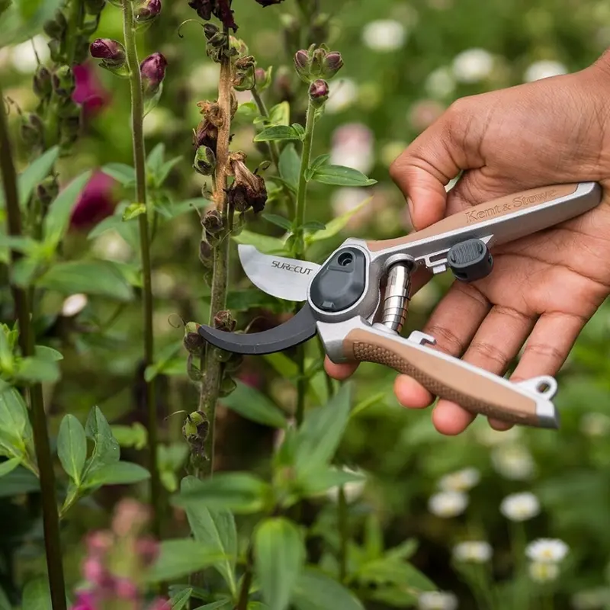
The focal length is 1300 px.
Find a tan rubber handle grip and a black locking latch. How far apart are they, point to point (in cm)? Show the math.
Tan rubber handle grip: at (451, 377), depth ≈ 56.4 cm
Black locking latch: at (470, 261), depth ≈ 61.6 cm
Gap across the image ≈ 5.5 cm
Depth gap = 61.6 − 56.4 = 5.2 cm
Total distance = √(gap across the image² + depth gap²) = √(5.5² + 5.2²) = 7.6 cm
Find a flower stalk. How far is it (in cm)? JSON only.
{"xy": [217, 258], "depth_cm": 56.9}
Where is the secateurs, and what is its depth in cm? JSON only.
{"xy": [382, 301], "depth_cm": 63.0}
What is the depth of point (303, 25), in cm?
71.0
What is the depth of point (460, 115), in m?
0.679
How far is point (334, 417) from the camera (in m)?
0.468
